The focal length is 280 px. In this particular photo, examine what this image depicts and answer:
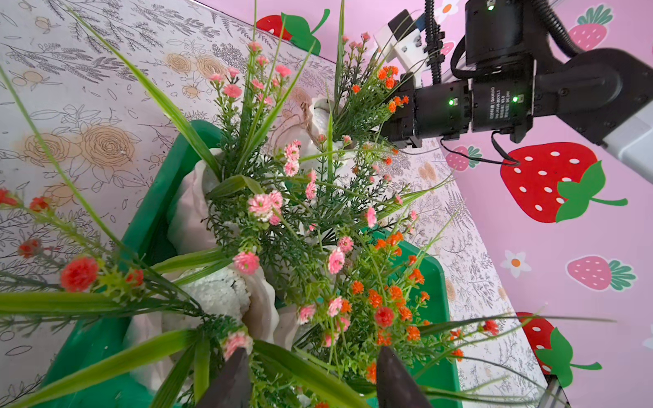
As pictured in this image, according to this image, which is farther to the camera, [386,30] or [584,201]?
[584,201]

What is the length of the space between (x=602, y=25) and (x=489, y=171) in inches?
13.37

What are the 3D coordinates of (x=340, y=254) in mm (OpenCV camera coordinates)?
(5, 20, 120)

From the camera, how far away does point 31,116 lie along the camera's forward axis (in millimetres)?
218

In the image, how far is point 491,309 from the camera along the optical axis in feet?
1.85

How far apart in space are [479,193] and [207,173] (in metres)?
0.74

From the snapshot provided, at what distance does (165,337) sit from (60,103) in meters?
0.24

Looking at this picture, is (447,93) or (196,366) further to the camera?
(447,93)

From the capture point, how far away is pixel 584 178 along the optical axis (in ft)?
1.99

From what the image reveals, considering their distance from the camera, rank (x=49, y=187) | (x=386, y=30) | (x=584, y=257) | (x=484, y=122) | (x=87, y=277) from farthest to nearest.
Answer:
(x=584, y=257) > (x=386, y=30) > (x=484, y=122) > (x=49, y=187) > (x=87, y=277)

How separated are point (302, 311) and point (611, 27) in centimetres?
83.8

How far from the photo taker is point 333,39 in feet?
1.84

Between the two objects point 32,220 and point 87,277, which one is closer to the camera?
point 87,277

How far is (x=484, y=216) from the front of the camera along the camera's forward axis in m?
0.74

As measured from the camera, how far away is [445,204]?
61.8 centimetres

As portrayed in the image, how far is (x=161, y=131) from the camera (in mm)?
282

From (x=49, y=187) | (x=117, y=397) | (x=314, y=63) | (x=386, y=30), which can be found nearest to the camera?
(x=117, y=397)

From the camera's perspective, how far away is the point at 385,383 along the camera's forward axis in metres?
0.08

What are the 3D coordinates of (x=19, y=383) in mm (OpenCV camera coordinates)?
(-190, 103, 164)

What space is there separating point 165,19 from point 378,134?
304 mm

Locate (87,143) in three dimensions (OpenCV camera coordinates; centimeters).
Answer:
(-21.1, -5.1, 23.6)

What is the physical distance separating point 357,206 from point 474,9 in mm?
190

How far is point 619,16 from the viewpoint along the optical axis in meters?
0.57
